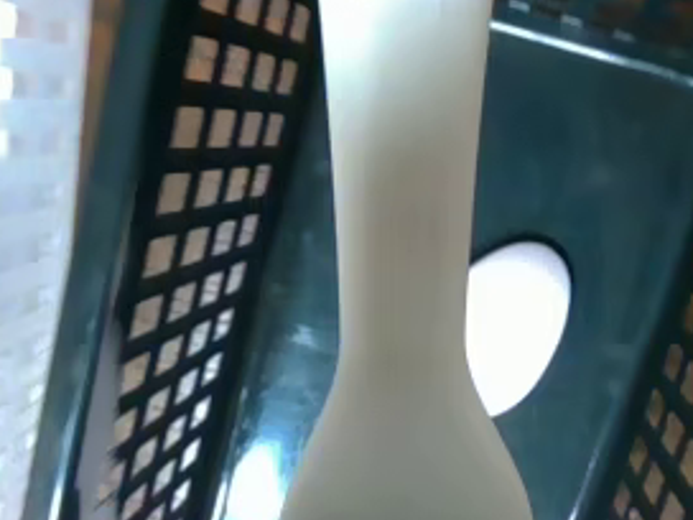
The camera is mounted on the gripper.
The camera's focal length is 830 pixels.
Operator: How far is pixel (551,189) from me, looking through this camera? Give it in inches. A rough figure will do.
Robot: 8 in
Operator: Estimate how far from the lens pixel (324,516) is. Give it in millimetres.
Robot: 86 mm
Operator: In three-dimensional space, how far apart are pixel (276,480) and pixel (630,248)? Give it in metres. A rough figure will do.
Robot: 0.12 m
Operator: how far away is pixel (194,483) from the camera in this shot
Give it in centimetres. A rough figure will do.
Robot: 22 cm
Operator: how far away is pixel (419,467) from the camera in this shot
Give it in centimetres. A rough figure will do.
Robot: 8 cm
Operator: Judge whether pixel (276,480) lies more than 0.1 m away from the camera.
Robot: yes
